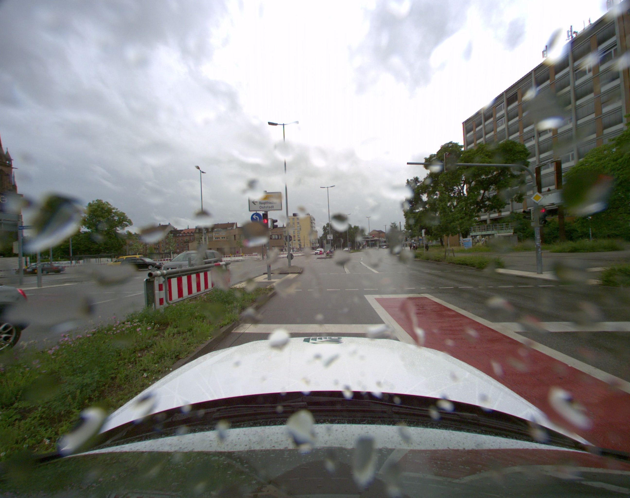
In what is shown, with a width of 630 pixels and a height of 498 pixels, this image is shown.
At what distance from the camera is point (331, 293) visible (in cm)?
824

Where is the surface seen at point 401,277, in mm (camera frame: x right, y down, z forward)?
(4109, 1480, 11789)

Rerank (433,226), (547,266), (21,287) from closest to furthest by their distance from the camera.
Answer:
(21,287) → (547,266) → (433,226)

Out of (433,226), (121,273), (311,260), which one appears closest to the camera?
(433,226)

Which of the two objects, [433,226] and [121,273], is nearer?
[433,226]

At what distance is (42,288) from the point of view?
166 inches

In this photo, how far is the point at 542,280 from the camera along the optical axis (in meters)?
9.65

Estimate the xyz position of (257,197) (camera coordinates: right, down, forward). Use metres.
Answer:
(-3.19, -2.52, 12.09)

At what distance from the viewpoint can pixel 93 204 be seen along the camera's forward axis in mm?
72912

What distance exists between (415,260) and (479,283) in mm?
17138

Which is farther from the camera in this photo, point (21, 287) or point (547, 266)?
point (547, 266)

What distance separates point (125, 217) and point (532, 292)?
98.9 metres

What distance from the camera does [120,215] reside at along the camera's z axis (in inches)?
2960

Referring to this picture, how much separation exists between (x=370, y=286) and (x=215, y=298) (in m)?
5.65

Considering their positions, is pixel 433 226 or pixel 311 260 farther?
pixel 311 260

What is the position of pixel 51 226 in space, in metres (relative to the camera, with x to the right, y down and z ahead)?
(-76.21, -5.75, 67.00)

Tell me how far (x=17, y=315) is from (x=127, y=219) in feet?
313

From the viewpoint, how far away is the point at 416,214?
46.4m

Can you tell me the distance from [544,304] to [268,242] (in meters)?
60.0

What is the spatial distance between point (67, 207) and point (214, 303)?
101m

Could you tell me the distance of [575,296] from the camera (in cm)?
662

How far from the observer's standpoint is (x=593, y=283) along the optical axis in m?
8.41

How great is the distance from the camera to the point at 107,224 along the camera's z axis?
7538cm
